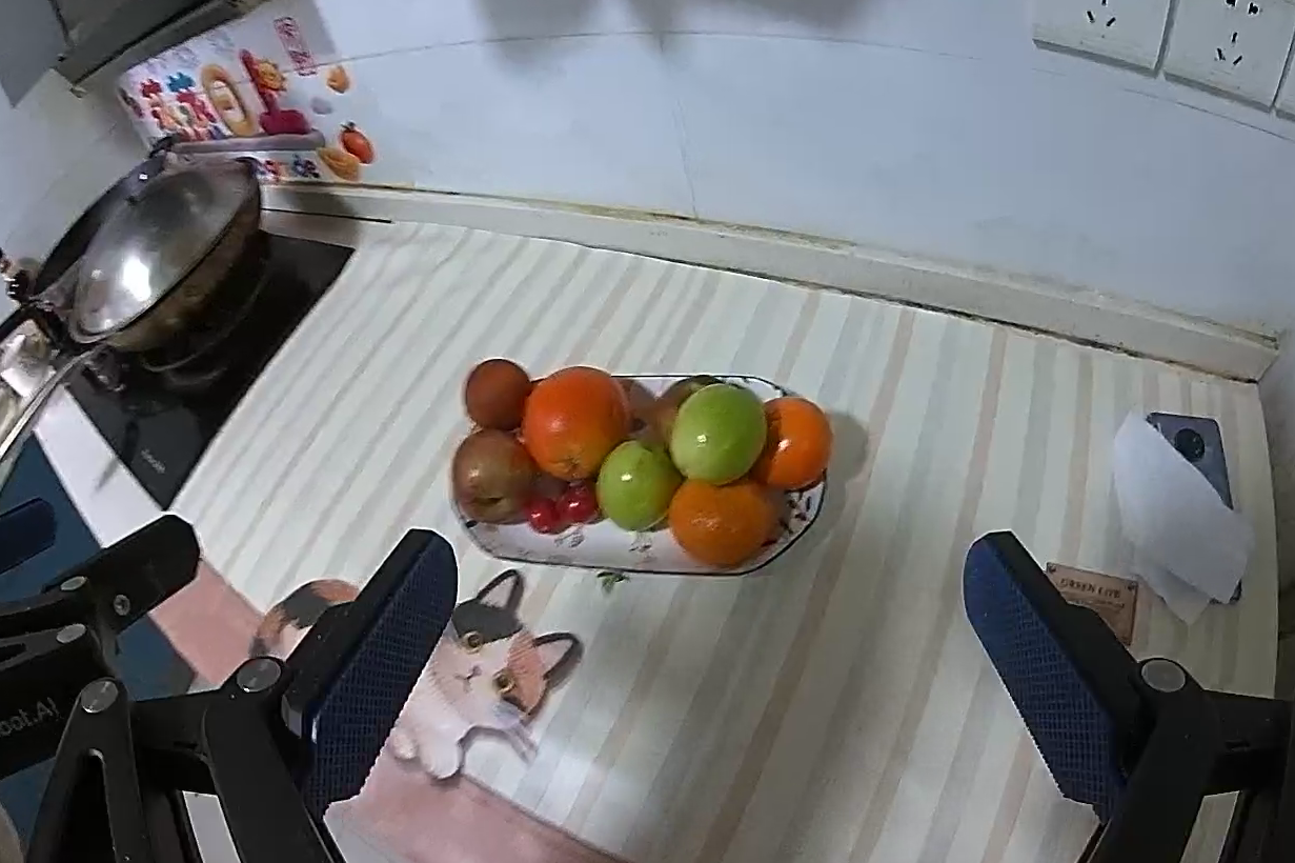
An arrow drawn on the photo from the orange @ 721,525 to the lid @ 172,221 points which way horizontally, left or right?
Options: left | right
left
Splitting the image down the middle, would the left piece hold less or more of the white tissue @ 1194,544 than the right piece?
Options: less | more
less
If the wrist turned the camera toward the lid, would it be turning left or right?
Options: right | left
left
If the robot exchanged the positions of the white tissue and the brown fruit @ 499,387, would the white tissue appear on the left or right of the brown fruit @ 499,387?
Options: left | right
left
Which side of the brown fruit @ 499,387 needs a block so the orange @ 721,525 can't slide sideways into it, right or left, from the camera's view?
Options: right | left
right
